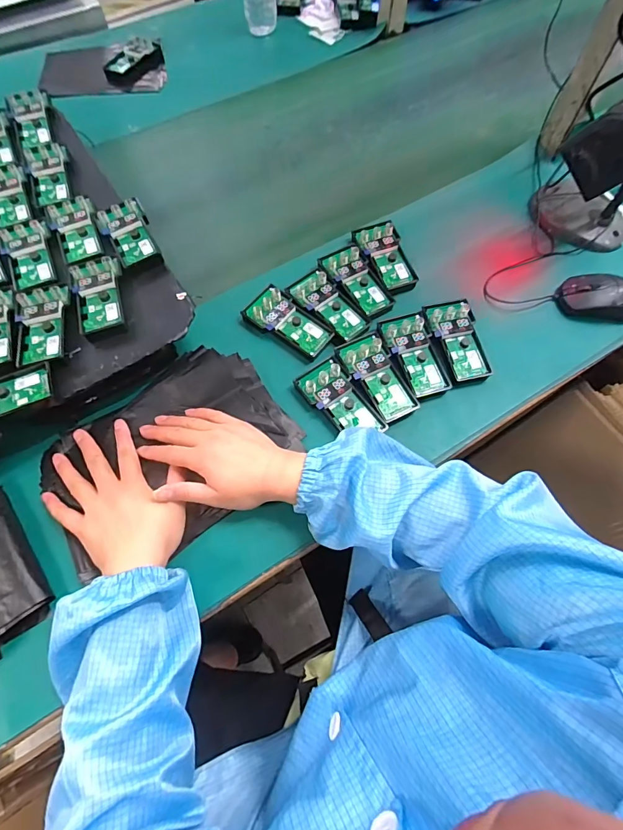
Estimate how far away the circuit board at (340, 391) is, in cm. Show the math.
Opposite edges: (329, 359), (385, 430)
True size ≈ 10.9 cm
Apparent size = sqrt((385 - 329)^2 + (430 - 359)^2) = 90 px
Focal length ≈ 410 px
Distance from the camera = focal length * true size / apparent size = 410 * 10.9 / 90 = 49.7 cm
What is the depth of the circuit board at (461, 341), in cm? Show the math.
Opposite edges: (444, 302), (471, 382)
True size ≈ 10.9 cm
Apparent size = sqrt((471 - 444)^2 + (382 - 302)^2) = 84 px
Distance from the camera = focal length * true size / apparent size = 410 * 10.9 / 84 = 53.2 cm
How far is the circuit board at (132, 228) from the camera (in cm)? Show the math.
Opposite edges: (114, 205), (139, 263)
True size ≈ 8.1 cm
Apparent size = sqrt((139 - 114)^2 + (263 - 205)^2) = 63 px
Distance from the camera = focal length * true size / apparent size = 410 * 8.1 / 63 = 52.7 cm
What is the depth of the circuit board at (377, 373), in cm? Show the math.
Opposite edges: (354, 340), (400, 419)
True size ≈ 11.3 cm
Apparent size = sqrt((400 - 354)^2 + (419 - 340)^2) = 91 px
Distance from the camera = focal length * true size / apparent size = 410 * 11.3 / 91 = 50.9 cm
